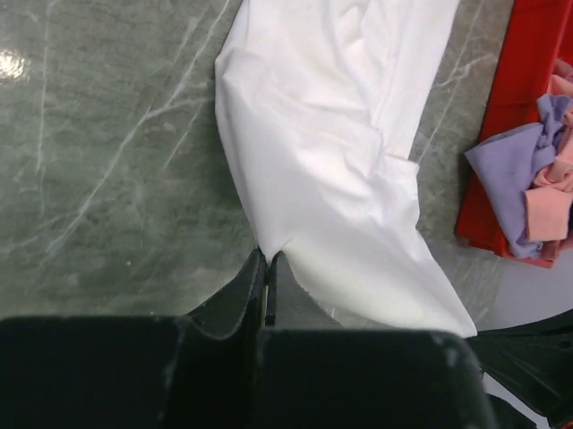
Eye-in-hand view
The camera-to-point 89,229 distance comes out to 0.223 m.
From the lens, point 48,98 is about 0.197 m away.
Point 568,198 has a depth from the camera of 0.443 m.
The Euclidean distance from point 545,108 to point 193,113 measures 0.465 m.
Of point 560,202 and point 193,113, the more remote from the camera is point 560,202.
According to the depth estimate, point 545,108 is 0.459 m from the camera.
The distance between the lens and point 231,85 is 0.240 m.
